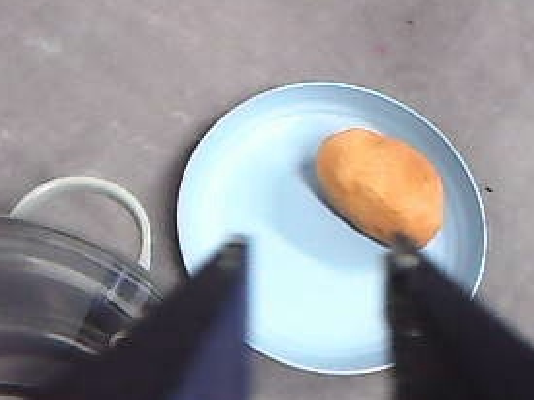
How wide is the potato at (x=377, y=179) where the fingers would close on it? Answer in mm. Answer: 60 mm
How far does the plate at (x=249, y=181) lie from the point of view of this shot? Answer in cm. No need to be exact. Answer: 58 cm
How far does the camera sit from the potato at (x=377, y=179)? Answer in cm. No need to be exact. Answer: 54 cm
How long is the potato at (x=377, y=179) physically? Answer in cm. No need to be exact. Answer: 9 cm
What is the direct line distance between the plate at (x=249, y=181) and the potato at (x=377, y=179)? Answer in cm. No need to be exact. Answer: 9 cm
